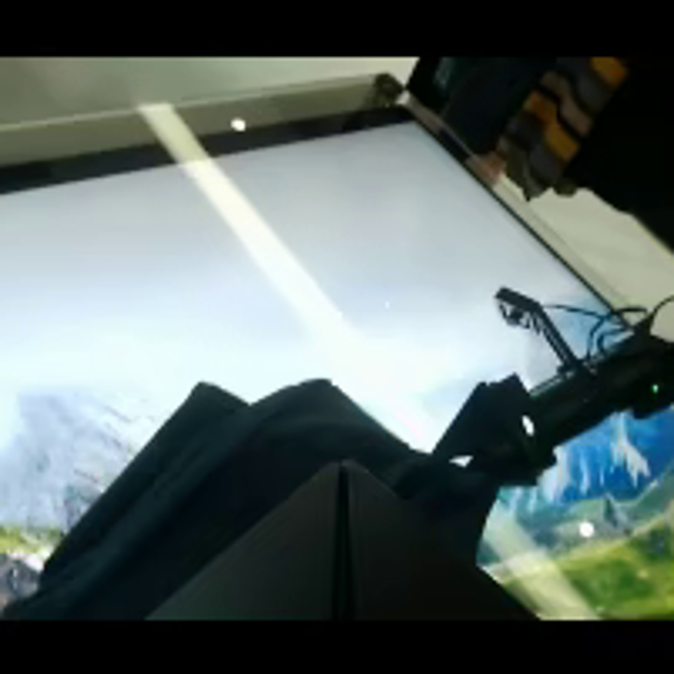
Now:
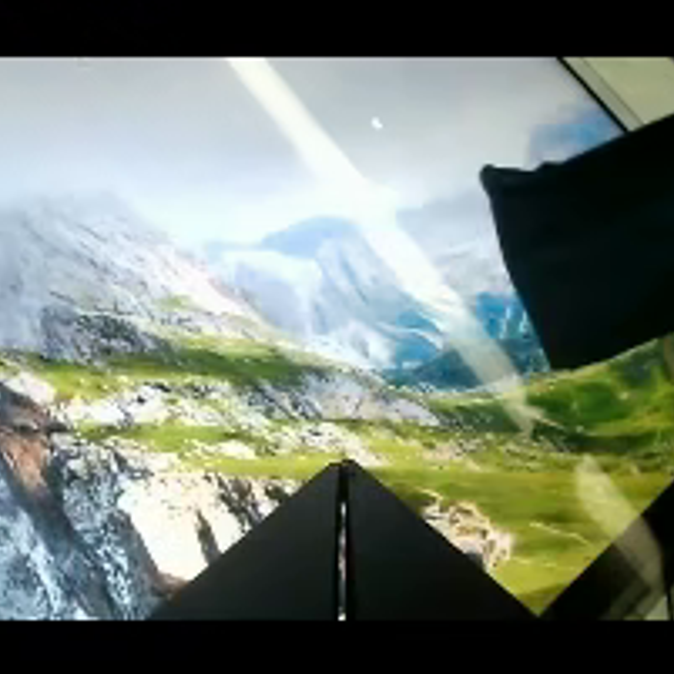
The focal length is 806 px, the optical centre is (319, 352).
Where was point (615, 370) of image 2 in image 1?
[632, 547]
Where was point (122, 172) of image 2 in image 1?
[148, 357]
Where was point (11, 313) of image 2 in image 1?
[36, 492]
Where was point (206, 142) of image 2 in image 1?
[227, 329]
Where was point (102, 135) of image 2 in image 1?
[131, 324]
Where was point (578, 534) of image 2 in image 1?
out of view
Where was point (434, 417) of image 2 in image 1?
hidden
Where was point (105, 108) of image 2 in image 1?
[135, 300]
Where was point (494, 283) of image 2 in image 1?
hidden
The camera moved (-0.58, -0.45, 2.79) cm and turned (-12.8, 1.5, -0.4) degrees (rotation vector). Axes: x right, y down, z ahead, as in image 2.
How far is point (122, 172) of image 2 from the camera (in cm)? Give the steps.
Match in image 1: (148, 357)
Lens distortion: small
Corrected for the turn = (148, 357) rotated by (12.8, -1.5, 0.4) degrees = (122, 172)
Shift in x = 122 − 122 = 0 px, too small to triangulate
Depth ≈ 82.0 cm
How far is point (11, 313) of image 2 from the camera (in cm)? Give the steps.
Match in image 1: (36, 492)
Lens distortion: small
Corrected for the turn = (36, 492) rotated by (12.8, -1.5, 0.4) degrees = (16, 309)
Shift in x = 16 − 11 = 5 px, too small to triangulate
Depth ≈ 70.9 cm
